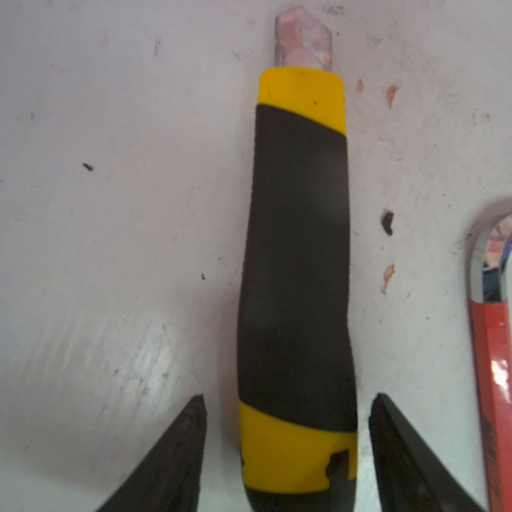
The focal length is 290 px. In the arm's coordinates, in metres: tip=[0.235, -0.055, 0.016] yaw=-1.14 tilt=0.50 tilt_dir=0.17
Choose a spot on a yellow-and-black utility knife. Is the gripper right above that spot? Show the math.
Yellow-and-black utility knife: pixel (296, 367)
Going straight down, the gripper lands at: (283, 417)
Error right in the image ≈ 0.002 m
Error up in the image ≈ 0.020 m
Image right, in the arm's axes = (cos(yaw), sin(yaw)) = (cos(-1.14), sin(-1.14)) = (0.418, -0.909)
Image up, in the arm's axes = (-sin(yaw), cos(yaw)) = (0.909, 0.418)
Move = error right × image right + error up × image up = 0.002 × (0.418, -0.909) + 0.020 × (0.909, 0.418) = (0.019, 0.007) m
Target = tip + move = (0.235, -0.055) + (0.019, 0.007) = (0.254, -0.048) m
Length of the move = √(0.019² + 0.007²) = 0.02025 m
Lined up (within 0.02 m)? 0.02025 ≥ 0.02, so no
